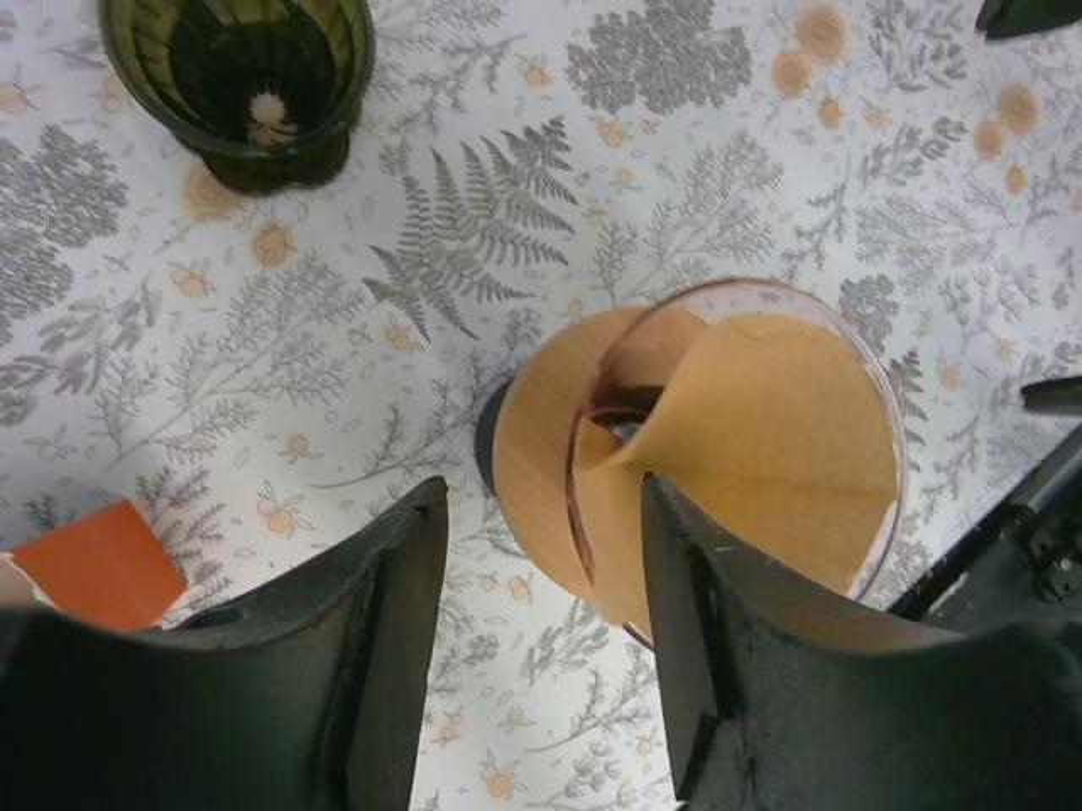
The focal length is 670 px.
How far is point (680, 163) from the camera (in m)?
0.423
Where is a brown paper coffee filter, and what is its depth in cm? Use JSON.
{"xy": [768, 426], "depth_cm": 23.4}
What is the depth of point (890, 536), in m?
0.210
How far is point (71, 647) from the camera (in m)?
0.037
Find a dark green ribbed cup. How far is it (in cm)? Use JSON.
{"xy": [257, 83], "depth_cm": 34.4}
